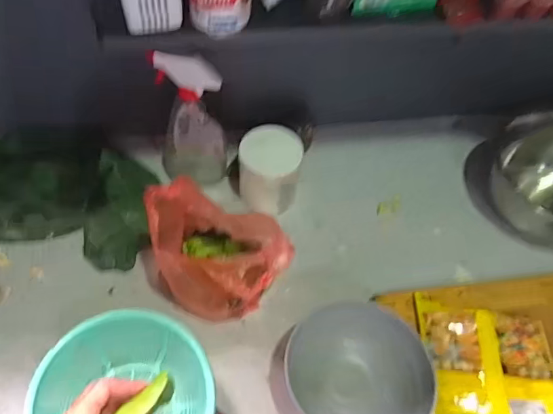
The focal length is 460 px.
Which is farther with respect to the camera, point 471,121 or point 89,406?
point 471,121

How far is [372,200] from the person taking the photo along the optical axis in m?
0.727

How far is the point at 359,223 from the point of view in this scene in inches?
27.74

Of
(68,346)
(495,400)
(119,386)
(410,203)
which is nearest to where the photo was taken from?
(119,386)

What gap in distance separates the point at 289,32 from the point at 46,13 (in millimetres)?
379

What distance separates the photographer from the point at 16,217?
63.9 centimetres

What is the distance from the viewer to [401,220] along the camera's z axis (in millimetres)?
717

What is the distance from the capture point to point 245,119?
822 millimetres

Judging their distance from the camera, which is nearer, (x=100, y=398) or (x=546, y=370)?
(x=100, y=398)

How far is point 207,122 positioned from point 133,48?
172 mm

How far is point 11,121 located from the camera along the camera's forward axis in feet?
2.272

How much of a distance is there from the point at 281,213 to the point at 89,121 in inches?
13.82

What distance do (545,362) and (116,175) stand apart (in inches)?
24.56

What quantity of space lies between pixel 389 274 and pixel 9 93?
24.96 inches

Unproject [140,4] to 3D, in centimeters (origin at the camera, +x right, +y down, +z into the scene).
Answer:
(-15.0, -22.3, 49.3)

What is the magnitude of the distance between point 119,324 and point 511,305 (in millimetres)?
510

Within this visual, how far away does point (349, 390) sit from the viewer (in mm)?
547

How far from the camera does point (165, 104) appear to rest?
741 millimetres

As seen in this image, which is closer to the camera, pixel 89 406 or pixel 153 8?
pixel 89 406

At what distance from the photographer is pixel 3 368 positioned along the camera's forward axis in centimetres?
53.7

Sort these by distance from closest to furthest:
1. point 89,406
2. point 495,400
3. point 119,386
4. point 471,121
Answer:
point 89,406 < point 119,386 < point 495,400 < point 471,121

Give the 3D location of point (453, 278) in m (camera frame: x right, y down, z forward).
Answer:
(0.249, 0.101, 0.671)

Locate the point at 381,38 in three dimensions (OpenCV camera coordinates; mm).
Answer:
(163, -263, 733)
